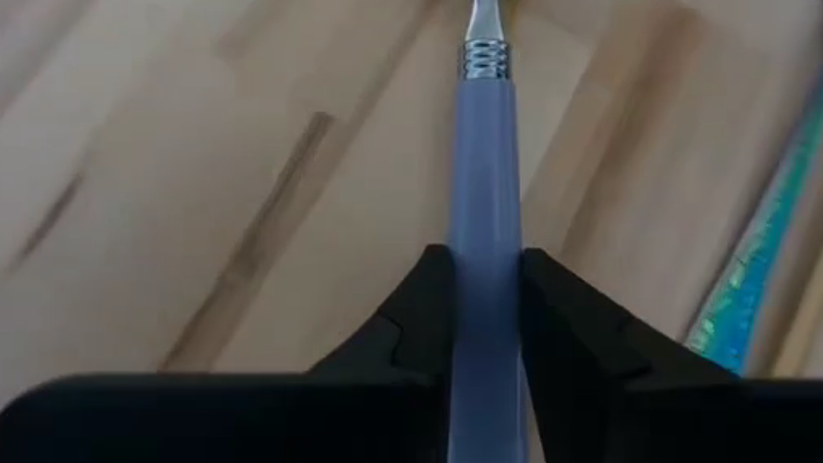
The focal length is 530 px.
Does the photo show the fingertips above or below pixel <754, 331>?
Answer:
above
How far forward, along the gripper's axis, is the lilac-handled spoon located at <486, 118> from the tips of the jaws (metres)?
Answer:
approx. 0.020 meters
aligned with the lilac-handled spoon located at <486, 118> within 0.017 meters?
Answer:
no
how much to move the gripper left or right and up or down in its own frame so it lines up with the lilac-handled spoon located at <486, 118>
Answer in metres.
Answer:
0.001 meters left / 0.030 meters up
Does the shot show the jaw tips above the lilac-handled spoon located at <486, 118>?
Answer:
no
